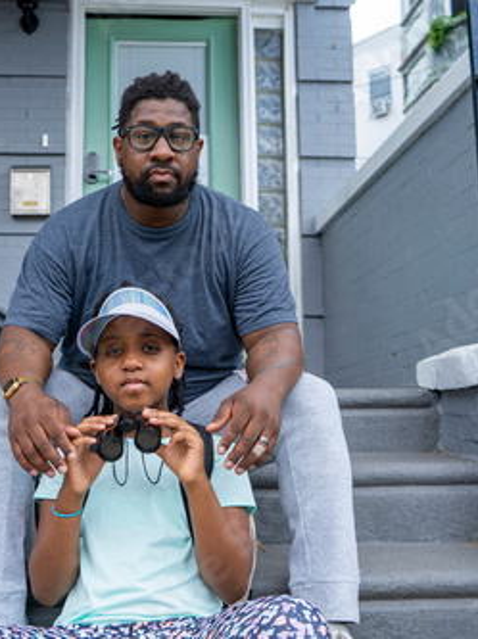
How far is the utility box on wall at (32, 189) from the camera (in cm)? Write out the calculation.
Endpoints: (30, 167), (30, 216)
Physical span ≈ 28.9 cm
Apparent span = 216 - 167 = 49 px
Focal length ≈ 710 px
Depth = focal length · physical span / apparent span = 710 · 28.9 / 49 = 418.8 cm
